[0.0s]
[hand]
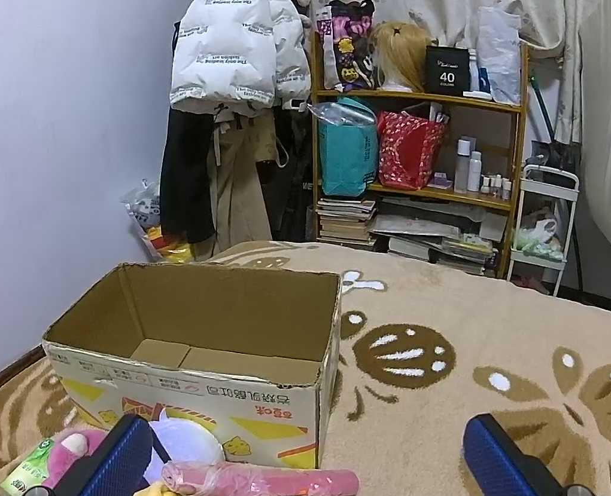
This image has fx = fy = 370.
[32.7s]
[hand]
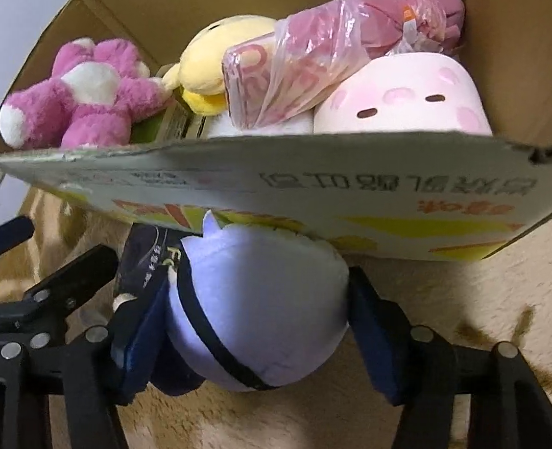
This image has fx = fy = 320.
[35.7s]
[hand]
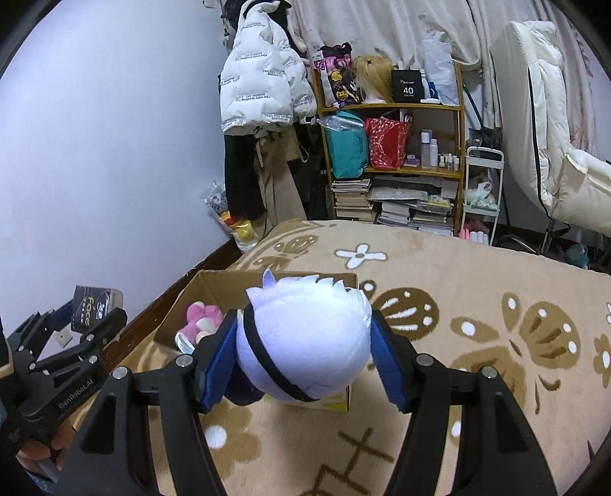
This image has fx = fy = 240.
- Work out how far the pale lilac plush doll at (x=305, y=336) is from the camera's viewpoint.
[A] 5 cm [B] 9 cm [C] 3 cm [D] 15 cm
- [B] 9 cm
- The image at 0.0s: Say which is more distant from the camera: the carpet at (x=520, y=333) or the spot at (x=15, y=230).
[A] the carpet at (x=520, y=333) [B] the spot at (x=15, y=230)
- [B] the spot at (x=15, y=230)
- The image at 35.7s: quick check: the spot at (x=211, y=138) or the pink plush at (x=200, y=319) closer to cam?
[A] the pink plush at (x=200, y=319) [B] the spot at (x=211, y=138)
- [A] the pink plush at (x=200, y=319)
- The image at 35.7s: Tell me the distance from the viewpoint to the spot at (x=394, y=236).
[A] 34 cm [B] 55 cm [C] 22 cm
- [B] 55 cm
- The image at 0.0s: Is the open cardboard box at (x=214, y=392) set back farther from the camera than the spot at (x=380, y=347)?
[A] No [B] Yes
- [A] No
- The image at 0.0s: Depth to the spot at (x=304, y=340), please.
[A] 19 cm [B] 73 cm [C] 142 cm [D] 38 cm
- [D] 38 cm
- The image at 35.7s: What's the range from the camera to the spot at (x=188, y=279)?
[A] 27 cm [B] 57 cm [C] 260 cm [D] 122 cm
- [D] 122 cm
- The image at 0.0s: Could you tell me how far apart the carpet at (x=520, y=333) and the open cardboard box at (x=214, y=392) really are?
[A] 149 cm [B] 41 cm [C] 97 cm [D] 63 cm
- [B] 41 cm
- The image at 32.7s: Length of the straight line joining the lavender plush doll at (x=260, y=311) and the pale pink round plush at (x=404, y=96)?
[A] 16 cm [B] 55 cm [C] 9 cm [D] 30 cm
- [C] 9 cm
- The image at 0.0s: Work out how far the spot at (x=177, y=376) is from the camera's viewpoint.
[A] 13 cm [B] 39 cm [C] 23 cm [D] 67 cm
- [C] 23 cm
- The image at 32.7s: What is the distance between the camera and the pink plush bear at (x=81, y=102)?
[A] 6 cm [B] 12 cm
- [B] 12 cm
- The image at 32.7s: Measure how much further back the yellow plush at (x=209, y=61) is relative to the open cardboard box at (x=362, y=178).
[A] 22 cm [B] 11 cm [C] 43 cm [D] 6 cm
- [D] 6 cm
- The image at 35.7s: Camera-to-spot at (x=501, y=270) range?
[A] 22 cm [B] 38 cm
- [B] 38 cm
